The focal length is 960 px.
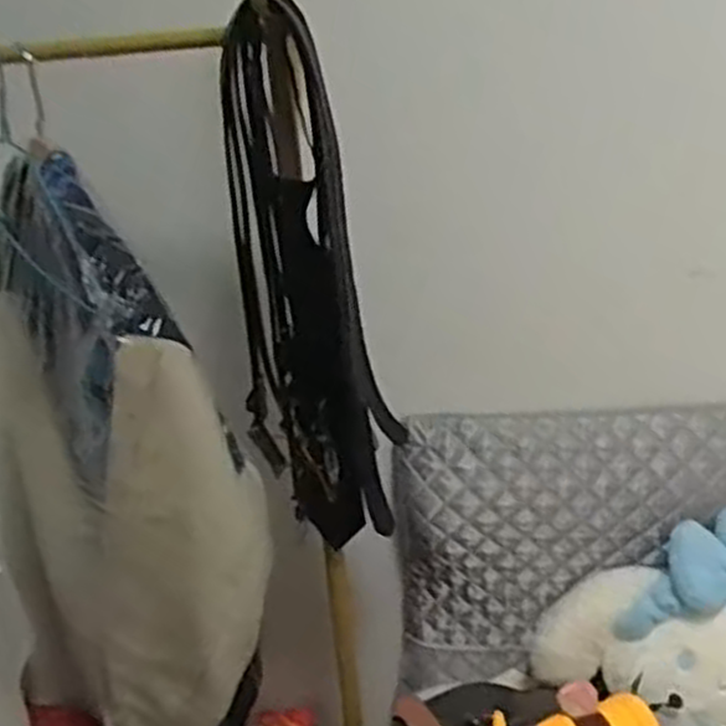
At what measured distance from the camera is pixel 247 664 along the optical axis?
3.505 ft

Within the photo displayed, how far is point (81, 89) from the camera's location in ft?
3.250

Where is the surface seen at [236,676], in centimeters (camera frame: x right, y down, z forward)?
(-14.1, 35.1, 107.2)

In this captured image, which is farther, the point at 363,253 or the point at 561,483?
the point at 561,483

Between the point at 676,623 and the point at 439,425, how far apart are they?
40.3 cm

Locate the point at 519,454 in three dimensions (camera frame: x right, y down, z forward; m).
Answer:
(0.218, 0.128, 1.325)

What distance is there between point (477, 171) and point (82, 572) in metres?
0.809

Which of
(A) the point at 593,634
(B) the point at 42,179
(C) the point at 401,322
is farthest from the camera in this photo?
(A) the point at 593,634

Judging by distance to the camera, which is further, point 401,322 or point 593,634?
point 593,634

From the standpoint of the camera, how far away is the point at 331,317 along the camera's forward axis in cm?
101.1

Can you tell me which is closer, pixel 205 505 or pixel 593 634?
pixel 205 505

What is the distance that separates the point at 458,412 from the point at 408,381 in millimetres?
129

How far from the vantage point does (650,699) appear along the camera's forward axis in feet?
3.919

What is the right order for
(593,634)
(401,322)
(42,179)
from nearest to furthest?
(42,179), (401,322), (593,634)

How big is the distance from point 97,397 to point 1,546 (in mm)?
683

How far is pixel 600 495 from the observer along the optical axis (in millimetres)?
1304

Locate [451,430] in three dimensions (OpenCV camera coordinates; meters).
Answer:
(0.120, 0.091, 1.304)

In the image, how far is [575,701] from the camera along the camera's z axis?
114.8 cm

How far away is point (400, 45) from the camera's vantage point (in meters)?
1.017

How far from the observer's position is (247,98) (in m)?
0.904

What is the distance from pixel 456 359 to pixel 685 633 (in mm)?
464

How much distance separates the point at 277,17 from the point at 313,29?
0.044 metres

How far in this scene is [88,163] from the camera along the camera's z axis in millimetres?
1002
